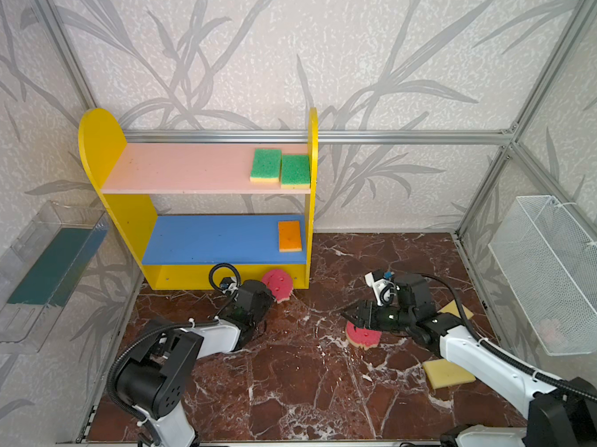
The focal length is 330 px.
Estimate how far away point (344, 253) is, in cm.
117.7
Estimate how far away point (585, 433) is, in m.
0.438
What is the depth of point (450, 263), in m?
1.152
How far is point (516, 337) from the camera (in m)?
0.994
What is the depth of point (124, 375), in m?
0.485
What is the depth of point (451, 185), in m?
1.133
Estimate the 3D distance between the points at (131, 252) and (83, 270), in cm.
22.7
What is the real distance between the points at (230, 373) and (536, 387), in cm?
68.9
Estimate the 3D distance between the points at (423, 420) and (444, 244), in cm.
65.2
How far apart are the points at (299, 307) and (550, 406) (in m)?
0.685
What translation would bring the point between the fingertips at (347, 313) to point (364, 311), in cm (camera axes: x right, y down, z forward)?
2.6, -1.8, -8.5
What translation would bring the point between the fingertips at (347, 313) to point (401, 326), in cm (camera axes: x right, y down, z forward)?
9.7, 0.8, -12.9
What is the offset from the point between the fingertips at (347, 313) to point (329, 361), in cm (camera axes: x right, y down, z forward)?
-3.8, 14.7, 7.1
